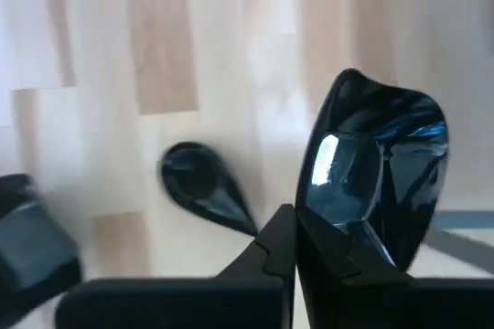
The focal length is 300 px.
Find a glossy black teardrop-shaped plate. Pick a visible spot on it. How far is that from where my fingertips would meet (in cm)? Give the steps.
Where the fingertips would meet: pixel (297, 215), depth ≈ 10.9 cm
Glossy black teardrop-shaped plate: pixel (198, 179), depth ≈ 22.7 cm
Forward = object depth − fingertip depth = 22.7 − 10.9 = 11.8 cm
Right of the fingertips ≈ -6.4 cm
Down from the fingertips ≈ -0.8 cm
Distance = √(forward² + right² + down²) = √(11.8² + (-6.4)² + (-0.8)²) = 13.4 cm
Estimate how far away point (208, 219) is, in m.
0.23
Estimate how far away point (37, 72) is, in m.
0.22
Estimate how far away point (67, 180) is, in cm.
22.4
